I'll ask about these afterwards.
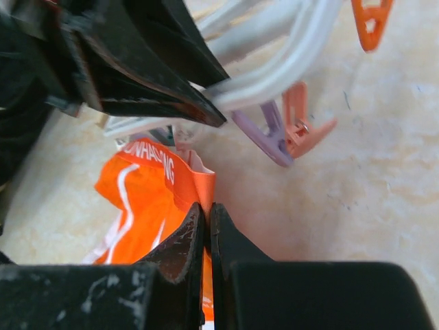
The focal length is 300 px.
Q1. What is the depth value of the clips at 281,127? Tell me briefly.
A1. Looks like 21.9 centimeters.

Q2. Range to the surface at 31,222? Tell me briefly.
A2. 44.4 centimeters, roughly.

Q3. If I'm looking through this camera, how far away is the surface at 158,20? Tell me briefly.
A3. Roughly 15.4 centimeters from the viewpoint.

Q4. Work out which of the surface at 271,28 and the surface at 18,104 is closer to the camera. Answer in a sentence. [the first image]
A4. The nearer one is the surface at 271,28.

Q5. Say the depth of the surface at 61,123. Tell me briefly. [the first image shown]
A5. Approximately 52.3 centimeters.

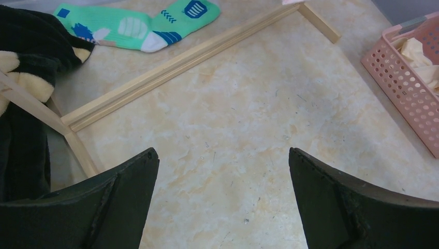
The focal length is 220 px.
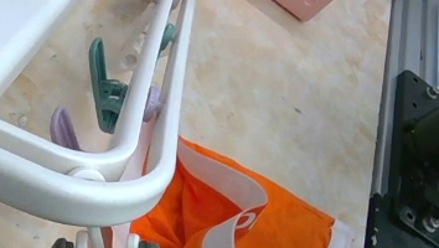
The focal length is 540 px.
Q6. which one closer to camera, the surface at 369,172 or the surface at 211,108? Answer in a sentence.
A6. The surface at 211,108 is nearer.

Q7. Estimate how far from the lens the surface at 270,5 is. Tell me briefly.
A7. About 53.5 centimeters from the camera.

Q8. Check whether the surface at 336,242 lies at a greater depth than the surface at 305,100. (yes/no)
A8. No

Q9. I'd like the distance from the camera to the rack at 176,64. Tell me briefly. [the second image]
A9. Estimated at 42.4 centimeters.

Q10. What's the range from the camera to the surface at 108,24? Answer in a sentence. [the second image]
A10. The depth is 45.3 centimeters.

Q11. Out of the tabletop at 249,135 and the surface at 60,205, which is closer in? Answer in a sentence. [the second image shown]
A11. It's the surface at 60,205.

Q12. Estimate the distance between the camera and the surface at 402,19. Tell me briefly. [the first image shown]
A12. 33.4 centimeters from the camera.

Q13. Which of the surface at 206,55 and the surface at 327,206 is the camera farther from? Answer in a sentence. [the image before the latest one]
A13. The farther one is the surface at 206,55.

